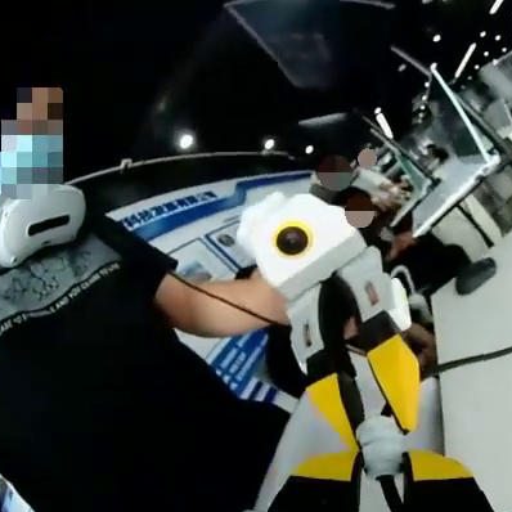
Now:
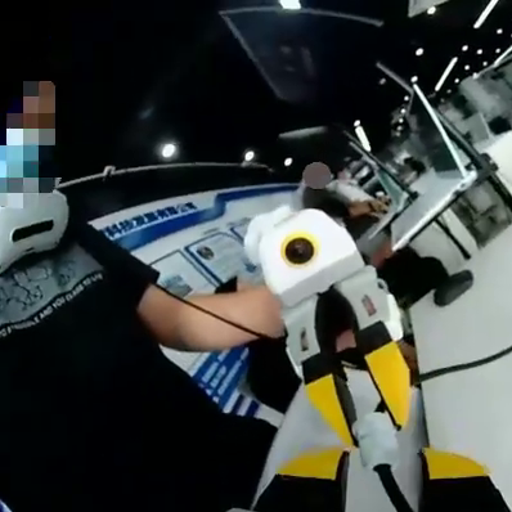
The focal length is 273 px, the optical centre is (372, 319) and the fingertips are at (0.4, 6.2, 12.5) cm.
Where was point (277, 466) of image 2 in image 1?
[291, 466]
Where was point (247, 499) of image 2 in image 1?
[255, 489]
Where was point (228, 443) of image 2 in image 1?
[243, 431]
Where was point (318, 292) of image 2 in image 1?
[320, 281]
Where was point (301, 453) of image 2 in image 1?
[316, 454]
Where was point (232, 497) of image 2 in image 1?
[245, 485]
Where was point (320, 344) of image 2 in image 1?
[324, 338]
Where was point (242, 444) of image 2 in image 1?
[257, 431]
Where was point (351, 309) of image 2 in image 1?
[354, 298]
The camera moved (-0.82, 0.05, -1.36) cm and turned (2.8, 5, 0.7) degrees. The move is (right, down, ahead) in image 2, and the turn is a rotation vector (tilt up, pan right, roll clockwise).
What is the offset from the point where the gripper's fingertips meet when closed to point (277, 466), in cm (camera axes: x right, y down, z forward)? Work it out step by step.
In image 1: (291, 466)
Lens distortion: too large to triangulate
Depth ≈ 26.6 cm
Right of the camera ≈ -10.9 cm
Down from the camera ≈ 16.8 cm
From the fingertips = (right, down, depth) - fingertips = (-10.9, 16.8, 26.6) - (0.4, 6.2, 12.5) = (-11.3, 10.6, 14.1) cm
Between the fingers? no
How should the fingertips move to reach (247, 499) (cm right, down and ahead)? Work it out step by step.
In image 1: (255, 489)
Lens distortion: too large to triangulate
Depth ≈ 21.9 cm
Right of the camera ≈ -13.2 cm
Down from the camera ≈ 19.1 cm
From the fingertips = (right, down, depth) - fingertips = (-13.2, 19.1, 21.9) - (0.4, 6.2, 12.5) = (-13.6, 12.9, 9.4) cm
Between the fingers? no
